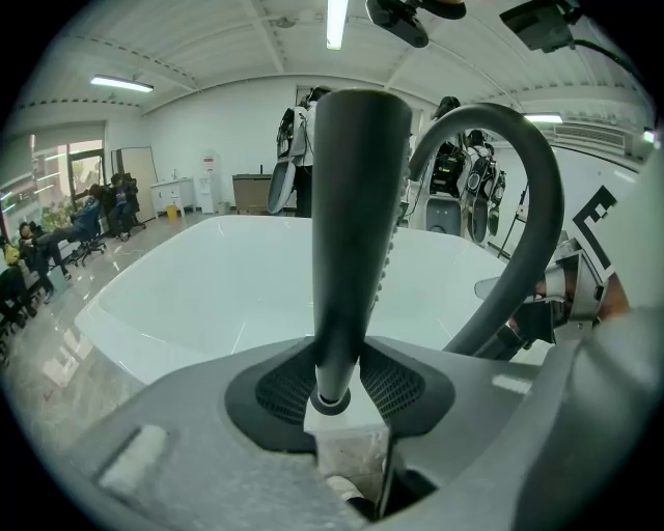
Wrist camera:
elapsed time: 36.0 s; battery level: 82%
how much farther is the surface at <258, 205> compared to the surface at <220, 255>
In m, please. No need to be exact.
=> 1.8 m
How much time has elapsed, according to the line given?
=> 36.0 seconds
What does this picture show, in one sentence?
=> It shows a wide-angle view from a grey device with a dark upright post, facing a shiny white surface in a workspace with seated people and robotic-looking equipment.
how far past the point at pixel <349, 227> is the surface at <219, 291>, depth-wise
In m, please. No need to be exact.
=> 0.5 m
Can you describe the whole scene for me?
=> A fisheye view looks out over a glossy white surface in a bright room with white walls and strip lights on the ceiling. A thick dark post and a curved dark tube stand in the foreground, attached to a grey device. People sit on chairs near the windows on the left, and equipment in black, white and grey stands at the back.
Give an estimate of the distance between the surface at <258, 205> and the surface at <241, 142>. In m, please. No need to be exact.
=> 1.4 m
